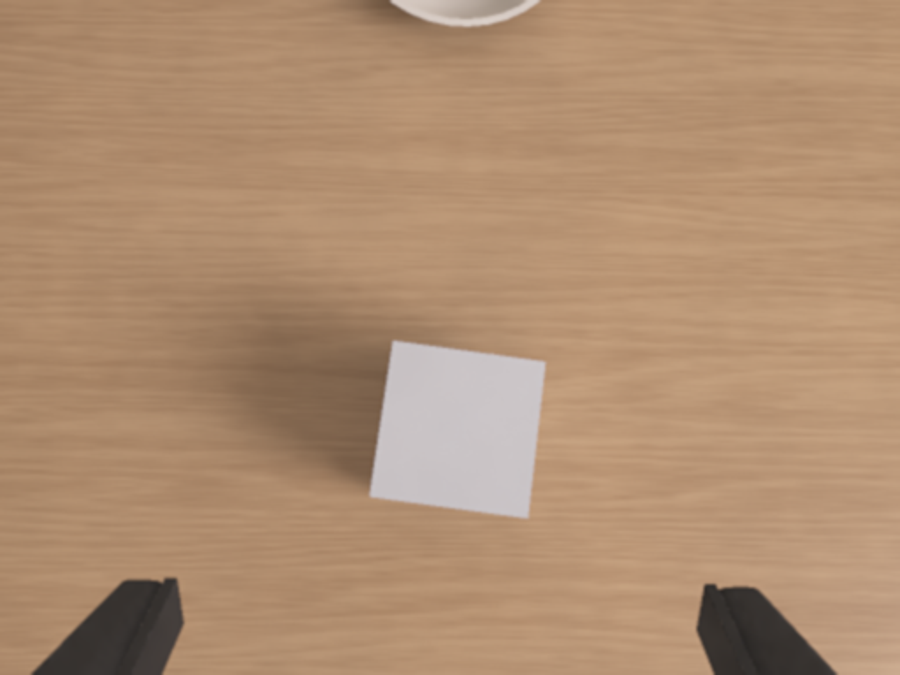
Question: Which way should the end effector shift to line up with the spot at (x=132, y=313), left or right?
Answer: left

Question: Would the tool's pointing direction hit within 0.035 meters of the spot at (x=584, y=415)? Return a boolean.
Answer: False

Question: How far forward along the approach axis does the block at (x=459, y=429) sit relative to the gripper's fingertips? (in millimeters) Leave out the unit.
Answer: 130

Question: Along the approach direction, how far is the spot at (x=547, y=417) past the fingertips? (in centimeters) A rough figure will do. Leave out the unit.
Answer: 18

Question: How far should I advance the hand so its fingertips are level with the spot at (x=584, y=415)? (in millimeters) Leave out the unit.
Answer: 178

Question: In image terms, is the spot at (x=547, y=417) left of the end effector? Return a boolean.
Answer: False

